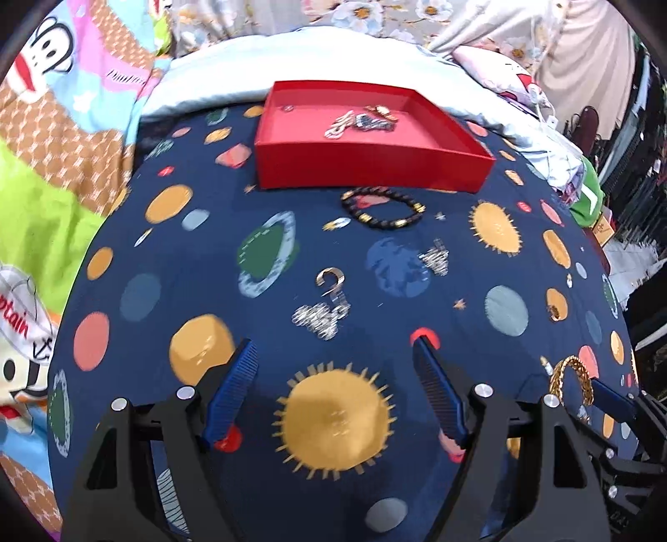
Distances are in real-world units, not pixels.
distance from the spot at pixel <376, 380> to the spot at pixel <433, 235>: 13.5 centimetres
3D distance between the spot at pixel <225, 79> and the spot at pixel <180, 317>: 45.4 centimetres
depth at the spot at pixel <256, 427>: 12.0 centimetres
